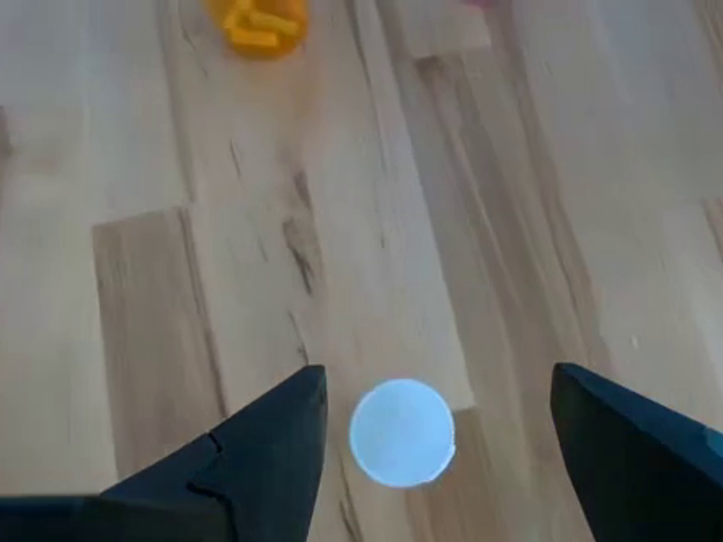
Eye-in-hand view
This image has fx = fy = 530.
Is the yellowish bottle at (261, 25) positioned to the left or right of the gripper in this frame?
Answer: Left, that's it.
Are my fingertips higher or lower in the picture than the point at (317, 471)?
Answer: The fingertips are higher in the picture.
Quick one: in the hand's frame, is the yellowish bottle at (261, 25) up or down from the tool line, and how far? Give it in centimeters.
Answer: It's 8.5 cm up.
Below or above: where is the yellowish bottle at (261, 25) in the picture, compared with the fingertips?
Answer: In the picture, the yellowish bottle at (261, 25) is above the fingertips.
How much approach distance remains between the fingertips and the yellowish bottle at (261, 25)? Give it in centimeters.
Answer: About 14.5 cm.
